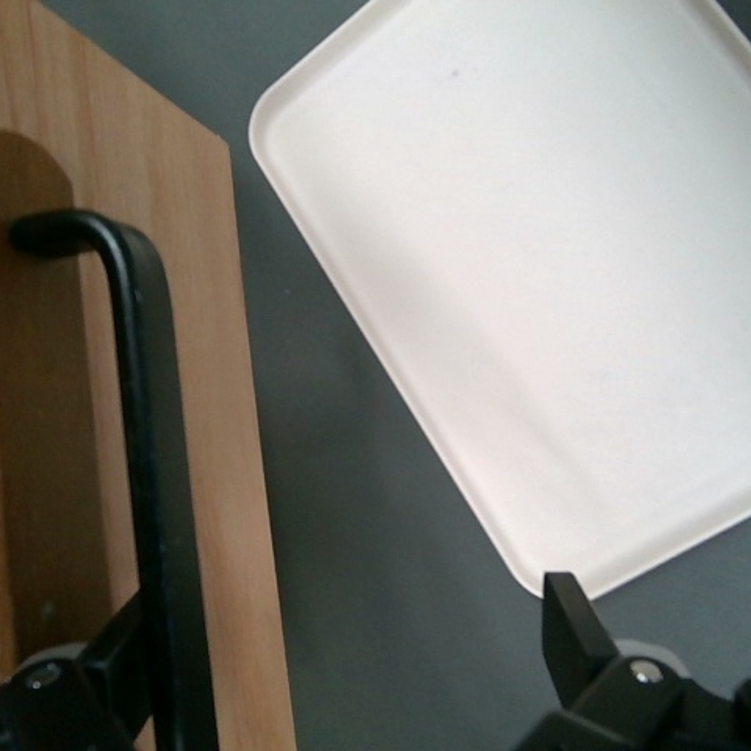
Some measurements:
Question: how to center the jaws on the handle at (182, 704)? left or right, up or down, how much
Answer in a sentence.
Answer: For the TCP to aim directly at the handle at (182, 704), the required in-plane correction is 3.3cm to the left and 0.8cm down.

